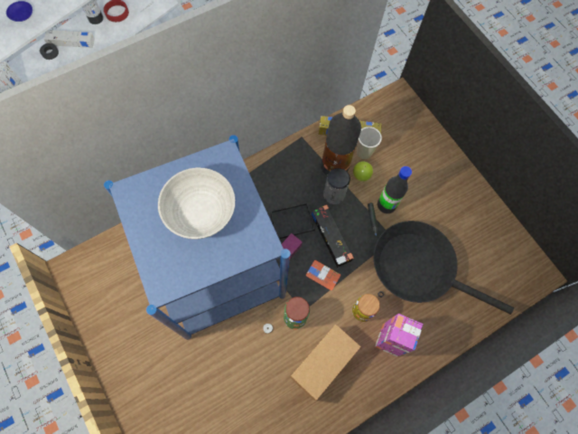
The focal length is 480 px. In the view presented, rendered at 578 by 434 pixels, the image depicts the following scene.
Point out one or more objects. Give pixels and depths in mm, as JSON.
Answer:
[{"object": "jar", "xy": [296, 313], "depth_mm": 1203}, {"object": "tray", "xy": [293, 221], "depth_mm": 1443}, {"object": "bottle", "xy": [340, 140], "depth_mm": 1283}]

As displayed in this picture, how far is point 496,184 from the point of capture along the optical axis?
58.28 inches

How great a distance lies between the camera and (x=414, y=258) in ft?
4.634

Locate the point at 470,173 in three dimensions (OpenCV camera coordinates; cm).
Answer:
(57.1, -13.8, 152.2)

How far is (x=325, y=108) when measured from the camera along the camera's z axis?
1945mm

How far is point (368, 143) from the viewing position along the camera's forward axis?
60.02 inches

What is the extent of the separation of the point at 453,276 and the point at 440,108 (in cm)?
54.4

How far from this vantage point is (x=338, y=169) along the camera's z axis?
4.512 ft

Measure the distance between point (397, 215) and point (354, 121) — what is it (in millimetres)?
359

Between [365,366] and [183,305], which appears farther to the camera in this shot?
[365,366]

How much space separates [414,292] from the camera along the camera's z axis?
1.376 meters

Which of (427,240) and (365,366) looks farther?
(427,240)

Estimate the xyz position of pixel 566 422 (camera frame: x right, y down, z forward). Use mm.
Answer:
(1123, 830, 1950)

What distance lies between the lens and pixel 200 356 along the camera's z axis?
1.305 metres

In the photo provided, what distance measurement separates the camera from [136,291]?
4.467 ft

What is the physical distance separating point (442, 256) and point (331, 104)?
2.719ft

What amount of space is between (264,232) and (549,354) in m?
1.656

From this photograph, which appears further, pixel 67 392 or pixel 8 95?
pixel 67 392
